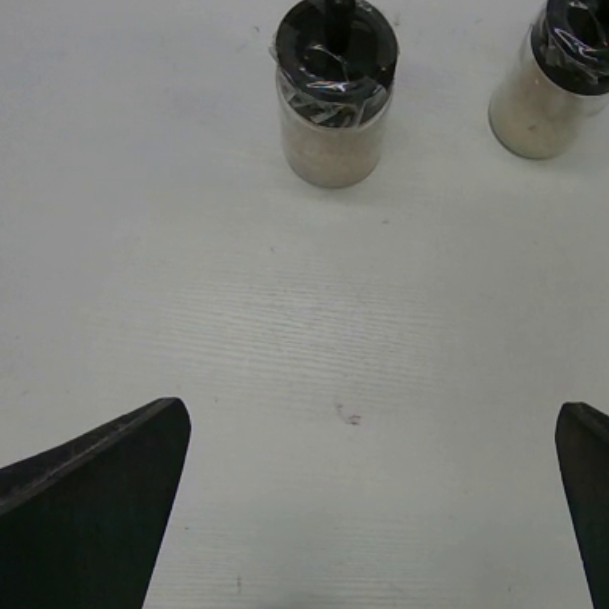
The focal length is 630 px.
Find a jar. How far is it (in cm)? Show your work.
Pixel: (335, 45)
Endpoints: (278, 91), (392, 80)
Span in pixels = √((392 - 278)² + (91 - 80)²) = 115 px
True span ≈ 5.7 cm
Depth = focal length × true span / span in pixels = 630 × 5.7 / 115 = 31.2 cm
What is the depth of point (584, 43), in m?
0.318
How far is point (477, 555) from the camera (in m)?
0.383
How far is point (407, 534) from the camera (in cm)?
38.0
